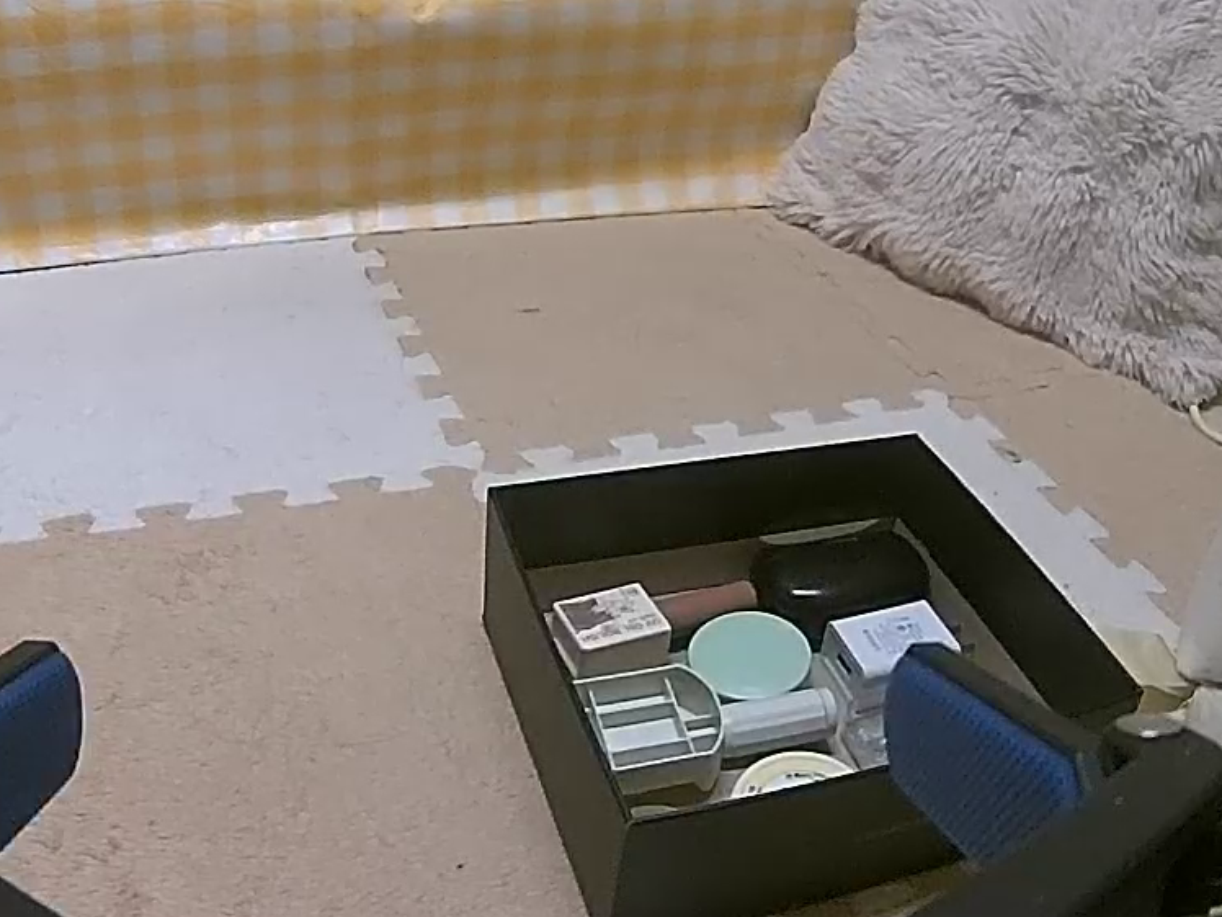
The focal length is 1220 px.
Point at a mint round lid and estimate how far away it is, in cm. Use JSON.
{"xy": [749, 661], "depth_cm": 46.1}
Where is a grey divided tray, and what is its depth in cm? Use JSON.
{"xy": [654, 715], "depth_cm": 43.6}
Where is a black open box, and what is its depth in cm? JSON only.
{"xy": [995, 574], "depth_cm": 45.7}
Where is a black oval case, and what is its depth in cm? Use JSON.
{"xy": [838, 571], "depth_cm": 49.1}
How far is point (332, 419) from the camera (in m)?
0.640
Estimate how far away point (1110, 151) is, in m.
0.678
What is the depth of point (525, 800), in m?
0.421
